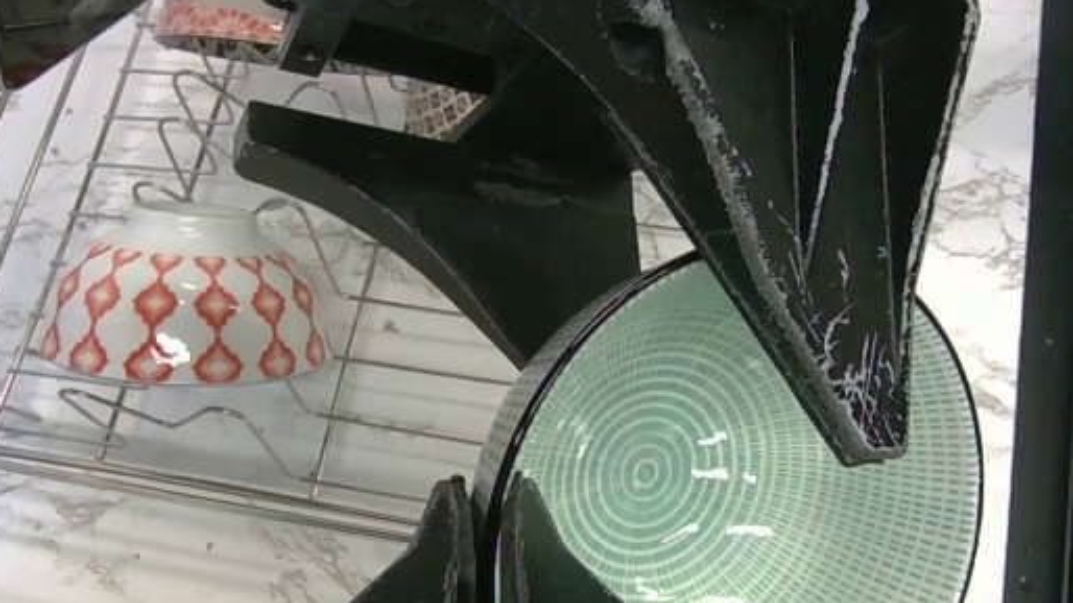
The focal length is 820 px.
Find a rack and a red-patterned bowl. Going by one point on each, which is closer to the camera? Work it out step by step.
Rack: at (339, 449), depth ≈ 40.0 cm
Red-patterned bowl: at (178, 299), depth ≈ 29.4 cm
Compare the depths: 29.4 < 40.0
Answer: red-patterned bowl
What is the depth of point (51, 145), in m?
0.474
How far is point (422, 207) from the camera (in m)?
0.186
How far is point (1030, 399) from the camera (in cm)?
38.0
